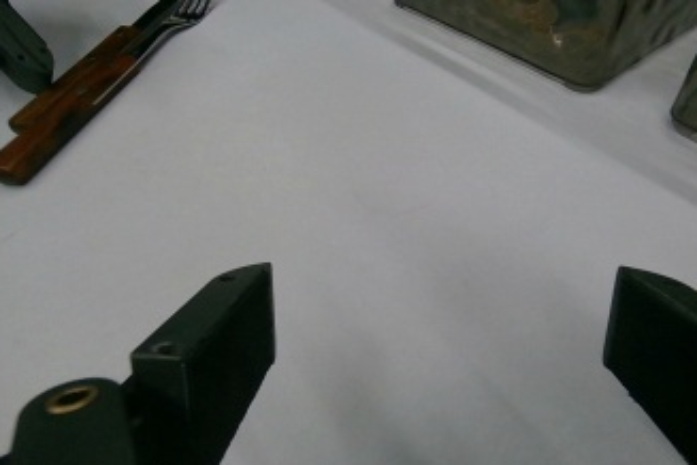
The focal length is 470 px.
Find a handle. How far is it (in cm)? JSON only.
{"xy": [20, 161], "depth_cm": 20.7}
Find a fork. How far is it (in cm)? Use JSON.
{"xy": [50, 120], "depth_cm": 22.3}
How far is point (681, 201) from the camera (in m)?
0.169
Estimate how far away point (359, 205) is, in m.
0.183
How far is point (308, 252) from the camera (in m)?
0.170
